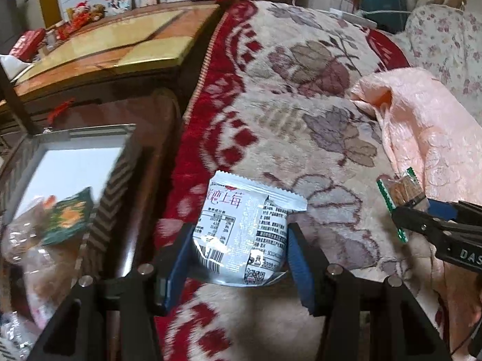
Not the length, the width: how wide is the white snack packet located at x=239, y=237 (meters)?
0.049 m
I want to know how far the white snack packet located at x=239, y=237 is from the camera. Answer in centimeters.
10.3 cm
